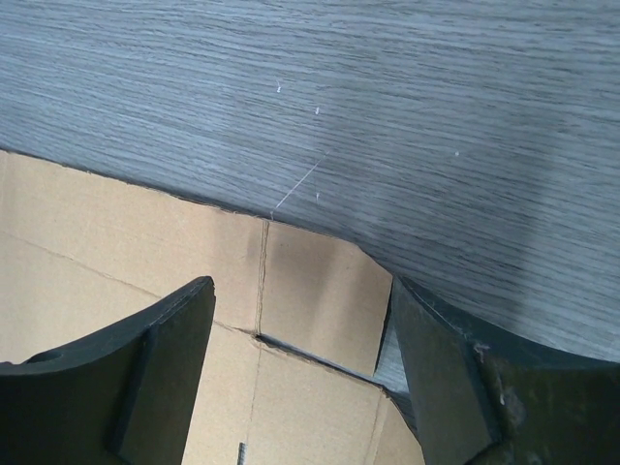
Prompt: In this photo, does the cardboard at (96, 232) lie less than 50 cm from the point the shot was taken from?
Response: Yep.

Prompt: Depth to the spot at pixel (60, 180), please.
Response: In this image, the depth of the spot at pixel (60, 180) is roughly 23.5 cm.

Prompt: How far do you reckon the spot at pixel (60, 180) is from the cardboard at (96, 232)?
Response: The spot at pixel (60, 180) and the cardboard at (96, 232) sit about 4.4 cm from each other.

